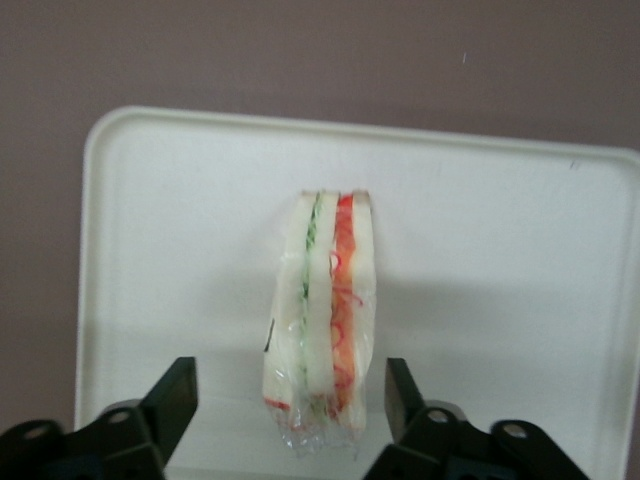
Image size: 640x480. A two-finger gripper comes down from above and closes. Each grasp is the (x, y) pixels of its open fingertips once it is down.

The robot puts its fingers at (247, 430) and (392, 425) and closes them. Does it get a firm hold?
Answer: No

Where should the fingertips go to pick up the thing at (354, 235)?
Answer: [[253, 313], [388, 325]]

